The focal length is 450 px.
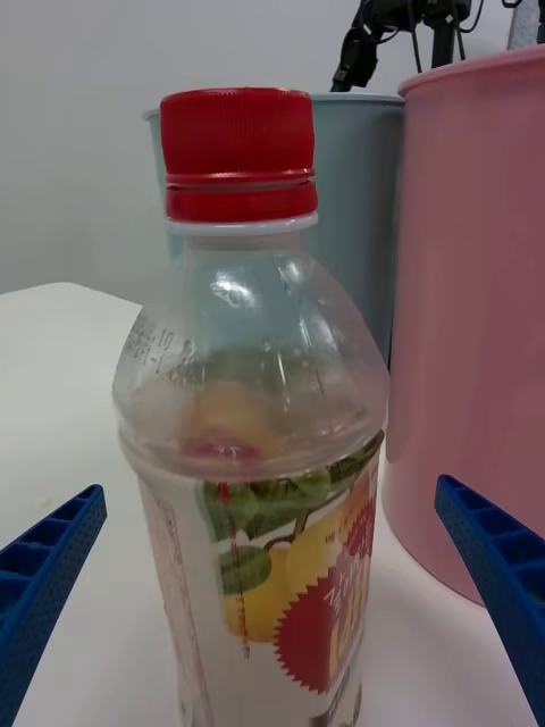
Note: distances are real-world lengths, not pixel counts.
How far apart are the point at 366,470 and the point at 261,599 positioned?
3.8cm

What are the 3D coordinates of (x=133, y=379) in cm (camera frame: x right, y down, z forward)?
(-2.8, 0.3, 9.3)

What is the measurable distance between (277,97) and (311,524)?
0.269 feet

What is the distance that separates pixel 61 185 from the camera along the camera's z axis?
122.2 cm

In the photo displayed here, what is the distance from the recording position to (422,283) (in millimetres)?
180

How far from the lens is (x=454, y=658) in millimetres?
187

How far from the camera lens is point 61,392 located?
0.42 m

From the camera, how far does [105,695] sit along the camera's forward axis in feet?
0.59

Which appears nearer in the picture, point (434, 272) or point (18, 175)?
point (434, 272)

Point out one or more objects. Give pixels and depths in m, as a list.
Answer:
- label (288,592): 0.102 m

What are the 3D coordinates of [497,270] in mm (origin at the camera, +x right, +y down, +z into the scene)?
(78, -32, 149)

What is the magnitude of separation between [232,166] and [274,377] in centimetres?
3.9

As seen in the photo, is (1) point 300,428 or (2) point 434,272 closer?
(1) point 300,428

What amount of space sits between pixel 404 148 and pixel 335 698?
0.20 metres

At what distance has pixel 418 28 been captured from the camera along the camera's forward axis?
229.7 centimetres

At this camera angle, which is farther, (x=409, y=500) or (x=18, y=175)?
(x=18, y=175)

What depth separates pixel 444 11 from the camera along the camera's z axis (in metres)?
0.64

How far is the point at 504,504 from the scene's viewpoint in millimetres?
180
